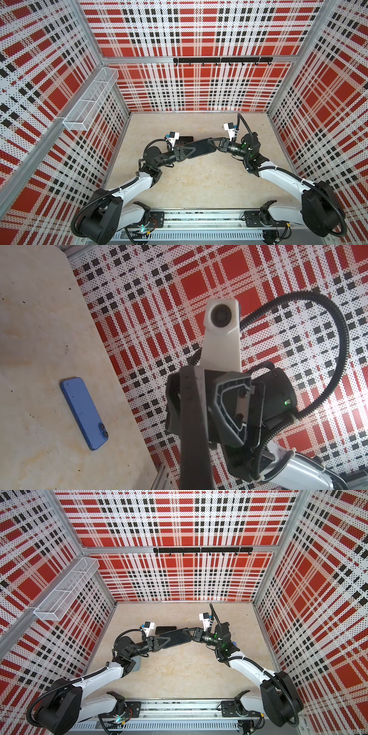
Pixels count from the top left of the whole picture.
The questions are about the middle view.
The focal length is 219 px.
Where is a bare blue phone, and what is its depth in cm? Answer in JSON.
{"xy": [84, 413], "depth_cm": 45.5}
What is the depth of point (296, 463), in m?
0.383
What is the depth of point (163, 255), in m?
0.699
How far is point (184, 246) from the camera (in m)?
0.693
